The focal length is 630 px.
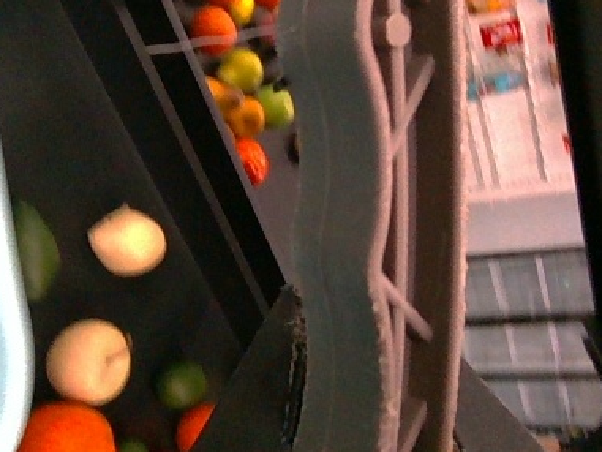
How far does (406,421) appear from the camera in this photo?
0.07m

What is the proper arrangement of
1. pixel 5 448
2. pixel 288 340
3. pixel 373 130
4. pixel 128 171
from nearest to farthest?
pixel 373 130, pixel 288 340, pixel 5 448, pixel 128 171

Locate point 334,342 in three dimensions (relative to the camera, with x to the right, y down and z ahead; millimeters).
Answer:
(3, 12, 66)

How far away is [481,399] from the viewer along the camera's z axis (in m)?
0.07

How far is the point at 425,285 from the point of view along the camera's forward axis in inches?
2.72

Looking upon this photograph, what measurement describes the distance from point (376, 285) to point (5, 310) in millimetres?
189

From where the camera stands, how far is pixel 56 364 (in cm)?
65.4

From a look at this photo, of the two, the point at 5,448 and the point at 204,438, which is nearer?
the point at 204,438

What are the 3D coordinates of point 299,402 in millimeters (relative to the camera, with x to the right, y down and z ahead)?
(0, 20, 74)

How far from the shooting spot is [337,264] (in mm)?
64

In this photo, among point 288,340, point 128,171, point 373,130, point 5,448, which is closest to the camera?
point 373,130

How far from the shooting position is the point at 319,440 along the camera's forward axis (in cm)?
6.8

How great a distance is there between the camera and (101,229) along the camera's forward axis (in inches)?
28.96

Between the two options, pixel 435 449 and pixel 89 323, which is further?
pixel 89 323

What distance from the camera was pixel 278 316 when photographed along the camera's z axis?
0.09m

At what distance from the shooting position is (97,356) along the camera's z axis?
0.66 metres

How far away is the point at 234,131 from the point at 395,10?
40.10 inches

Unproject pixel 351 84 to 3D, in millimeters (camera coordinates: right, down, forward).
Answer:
(5, -14, 61)

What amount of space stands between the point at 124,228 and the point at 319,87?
70.4 centimetres

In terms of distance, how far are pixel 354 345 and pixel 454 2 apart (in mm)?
38

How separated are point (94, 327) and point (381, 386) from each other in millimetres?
662

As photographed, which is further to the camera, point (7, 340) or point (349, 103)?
point (7, 340)
